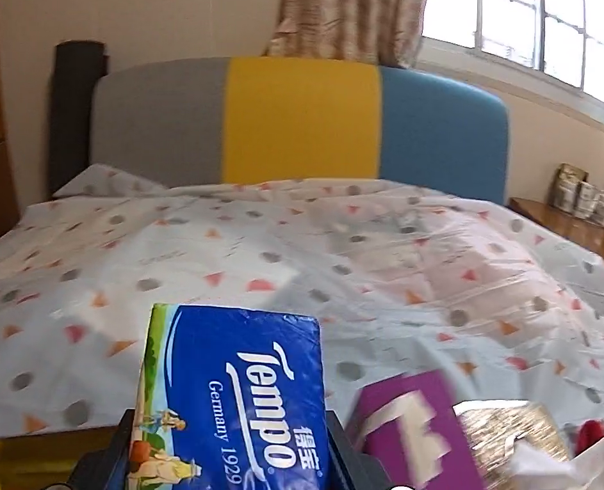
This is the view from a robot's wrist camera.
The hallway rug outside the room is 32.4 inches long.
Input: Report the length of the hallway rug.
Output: 32.4 inches
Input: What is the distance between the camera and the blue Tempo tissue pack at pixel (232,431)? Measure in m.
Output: 0.084 meters
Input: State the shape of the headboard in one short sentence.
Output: It is a wide rectangle with rounded upper corners.
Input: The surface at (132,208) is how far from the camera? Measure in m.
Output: 0.772 meters
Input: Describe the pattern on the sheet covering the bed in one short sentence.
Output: It is a pale sheet scattered with grey dots and pink and orange triangles.
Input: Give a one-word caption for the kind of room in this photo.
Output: Bedroom
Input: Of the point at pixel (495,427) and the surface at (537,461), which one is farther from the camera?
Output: the point at pixel (495,427)
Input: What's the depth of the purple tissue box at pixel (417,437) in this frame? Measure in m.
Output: 0.193 meters
